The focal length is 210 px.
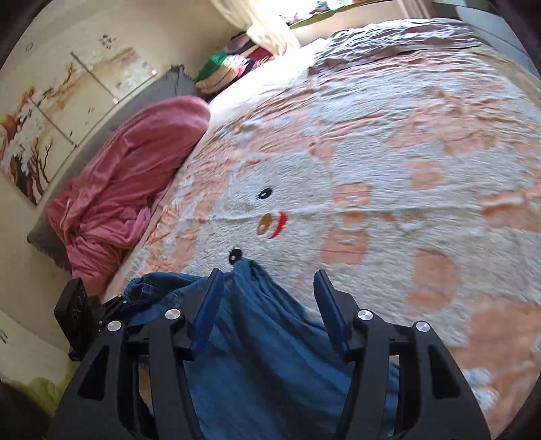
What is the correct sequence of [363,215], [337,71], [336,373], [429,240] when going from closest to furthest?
[336,373], [429,240], [363,215], [337,71]

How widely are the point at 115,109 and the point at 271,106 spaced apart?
174.9cm

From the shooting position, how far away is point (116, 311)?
0.837 feet

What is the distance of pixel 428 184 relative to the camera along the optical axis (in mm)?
173

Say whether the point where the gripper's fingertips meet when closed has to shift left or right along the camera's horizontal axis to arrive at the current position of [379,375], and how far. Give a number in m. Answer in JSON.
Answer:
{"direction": "right", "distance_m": 0.031}

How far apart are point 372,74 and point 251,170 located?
0.40m

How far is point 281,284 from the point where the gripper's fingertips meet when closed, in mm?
97

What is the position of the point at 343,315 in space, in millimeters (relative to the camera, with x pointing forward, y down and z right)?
(74, 38, 30)

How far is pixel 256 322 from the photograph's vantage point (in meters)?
0.18

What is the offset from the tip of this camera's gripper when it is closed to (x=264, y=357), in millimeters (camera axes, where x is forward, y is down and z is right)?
(27, 84, -5)

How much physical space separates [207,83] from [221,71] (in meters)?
0.24

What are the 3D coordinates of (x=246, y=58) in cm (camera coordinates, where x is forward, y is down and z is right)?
(168.3, -173.4, -24.2)

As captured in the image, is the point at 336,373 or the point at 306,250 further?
the point at 306,250

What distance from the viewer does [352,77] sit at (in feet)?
1.37

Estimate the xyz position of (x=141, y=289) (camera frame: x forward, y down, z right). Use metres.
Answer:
(0.306, 0.120, -0.227)

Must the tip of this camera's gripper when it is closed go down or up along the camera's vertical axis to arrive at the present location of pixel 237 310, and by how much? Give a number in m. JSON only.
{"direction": "down", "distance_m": 0.053}

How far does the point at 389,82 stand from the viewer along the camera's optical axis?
318 mm

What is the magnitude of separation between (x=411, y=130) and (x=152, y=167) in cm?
84.0

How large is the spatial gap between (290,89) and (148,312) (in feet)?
2.38

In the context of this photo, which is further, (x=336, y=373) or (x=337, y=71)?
(x=337, y=71)

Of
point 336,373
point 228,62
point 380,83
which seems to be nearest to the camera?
point 336,373

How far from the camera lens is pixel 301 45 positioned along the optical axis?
5.746ft

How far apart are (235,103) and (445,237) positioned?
1.06m

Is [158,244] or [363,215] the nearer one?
[363,215]

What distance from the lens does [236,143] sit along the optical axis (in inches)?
22.11

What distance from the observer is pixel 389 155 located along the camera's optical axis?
228mm

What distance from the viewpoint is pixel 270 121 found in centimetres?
51.2
